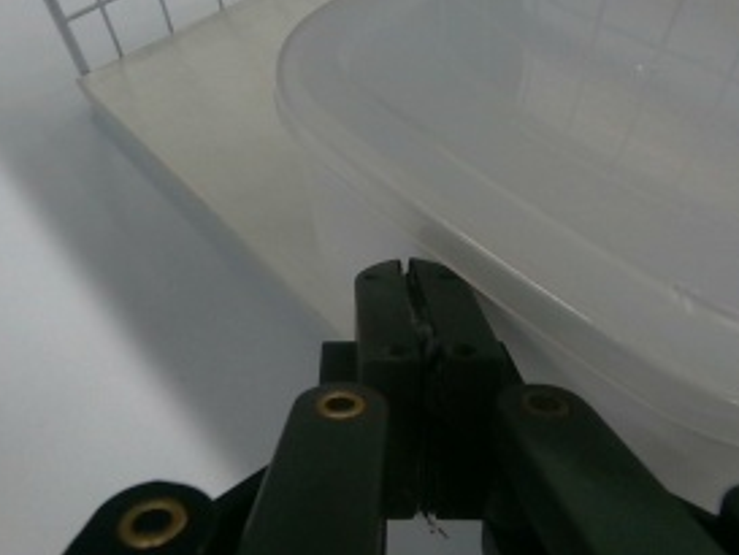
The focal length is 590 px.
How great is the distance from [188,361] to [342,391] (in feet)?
0.359

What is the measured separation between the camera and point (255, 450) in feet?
0.503

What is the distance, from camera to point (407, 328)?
84 mm

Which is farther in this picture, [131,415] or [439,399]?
[131,415]

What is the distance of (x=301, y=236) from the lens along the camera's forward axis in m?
0.175

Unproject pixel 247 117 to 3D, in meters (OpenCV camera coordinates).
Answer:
(-0.043, -0.057, 0.209)

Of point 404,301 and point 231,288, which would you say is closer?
point 404,301

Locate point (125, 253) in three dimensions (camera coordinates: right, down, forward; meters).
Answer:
(-0.081, -0.008, 0.194)

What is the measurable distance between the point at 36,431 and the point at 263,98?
13.2 centimetres

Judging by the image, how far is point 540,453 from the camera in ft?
0.204

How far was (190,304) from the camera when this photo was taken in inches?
7.12

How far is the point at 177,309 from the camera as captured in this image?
18.0cm

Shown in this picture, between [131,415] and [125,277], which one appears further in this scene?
[125,277]

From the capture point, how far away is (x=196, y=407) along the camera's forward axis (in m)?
0.161

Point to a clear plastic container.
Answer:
(661, 180)

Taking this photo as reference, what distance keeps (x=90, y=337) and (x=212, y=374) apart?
4.2 centimetres

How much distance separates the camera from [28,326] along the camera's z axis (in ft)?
0.585

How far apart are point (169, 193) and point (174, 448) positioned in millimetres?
95
